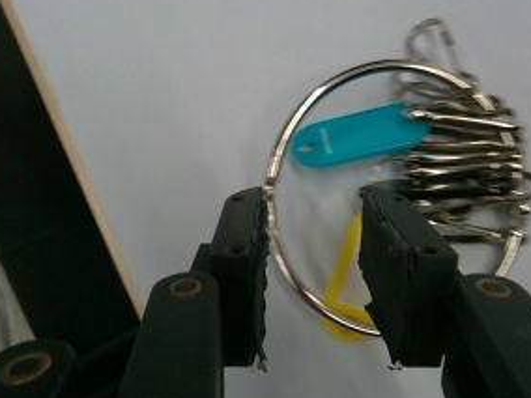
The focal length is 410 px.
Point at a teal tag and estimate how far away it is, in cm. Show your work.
Pixel: (369, 133)
Edge pixels: (294, 149), (424, 121)
Apparent size = sqrt((424 - 294)^2 + (149 - 121)^2) = 133 px
Real size: about 4.6 cm
Distance from the camera = focal length * real size / apparent size = 410 * 4.6 / 133 = 14.2 cm
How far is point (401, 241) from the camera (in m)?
0.079
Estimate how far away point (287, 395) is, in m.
0.142
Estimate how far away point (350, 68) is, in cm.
15.6
